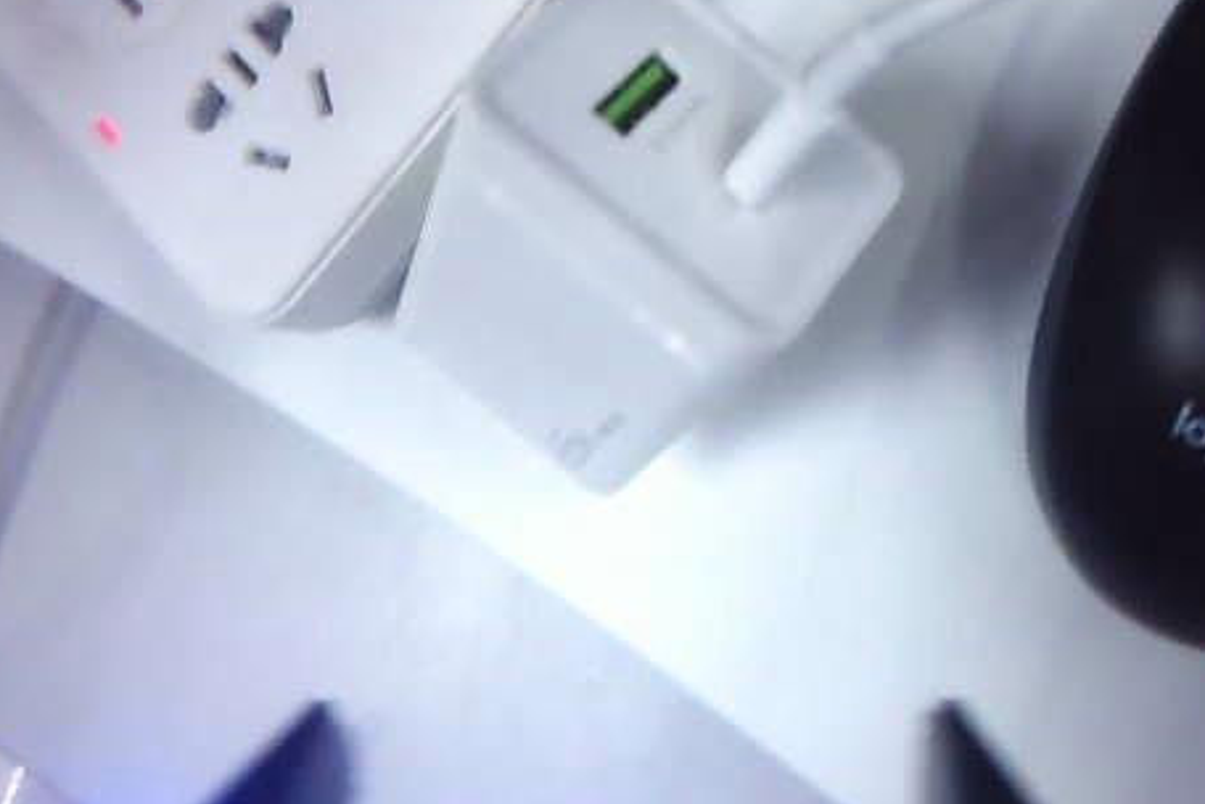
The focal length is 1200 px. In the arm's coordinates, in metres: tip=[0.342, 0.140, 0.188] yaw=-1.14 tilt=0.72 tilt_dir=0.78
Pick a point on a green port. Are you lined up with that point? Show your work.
Green port: pixel (648, 80)
Going straight down, the gripper lands at: (879, 563)
Gap right in the image ≈ -0.014 m
Gap up in the image ≈ 0.061 m
Image right, in the arm's axes = (cos(yaw), sin(yaw)) = (cos(-1.14), sin(-1.14)) = (0.418, -0.909)
Image up, in the arm's axes = (-sin(yaw), cos(yaw)) = (0.909, 0.418)
Move = gap right × image right + gap up × image up = -0.014 × (0.418, -0.909) + 0.061 × (0.909, 0.418) = (0.050, 0.038) m
Goal = tip + move = (0.342, 0.140) + (0.050, 0.038) = (0.392, 0.178) m
Distance to move = √(0.050² + 0.038²) = 0.063 m
Lined up (within 0.02 m)? 0.063 ≥ 0.02, so no
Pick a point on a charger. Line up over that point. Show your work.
Charger: pixel (595, 286)
Going straight down, the gripper lands at: (879, 563)
Gap right in the image ≈ -0.017 m
Gap up in the image ≈ 0.037 m
Image right, in the arm's axes = (cos(yaw), sin(yaw)) = (cos(-1.14), sin(-1.14)) = (0.418, -0.909)
Image up, in the arm's axes = (-sin(yaw), cos(yaw)) = (0.909, 0.418)
Move = gap right × image right + gap up × image up = -0.017 × (0.418, -0.909) + 0.037 × (0.909, 0.418) = (0.027, 0.031) m
Goal = tip + move = (0.342, 0.140) + (0.027, 0.031) = (0.369, 0.171) m
Distance to move = √(0.027² + 0.031²) = 0.041 m
Lined up already (within 0.02 m)? 0.041 ≥ 0.02, so no
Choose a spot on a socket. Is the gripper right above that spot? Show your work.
Socket: pixel (244, 9)
Going straight down, the gripper lands at: (879, 563)
Gap right in the image ≈ -0.098 m
Gap up in the image ≈ 0.087 m
Image right, in the arm's axes = (cos(yaw), sin(yaw)) = (cos(-1.14), sin(-1.14)) = (0.418, -0.909)
Image up, in the arm's axes = (-sin(yaw), cos(yaw)) = (0.909, 0.418)
Move = gap right × image right + gap up × image up = -0.098 × (0.418, -0.909) + 0.087 × (0.909, 0.418) = (0.038, 0.125) m
Goal = tip + move = (0.342, 0.140) + (0.038, 0.125) = (0.380, 0.265) m
Distance to move = √(0.038² + 0.125²) = 0.131 m
Lined up (within 0.02 m)? 0.131 ≥ 0.02, so no
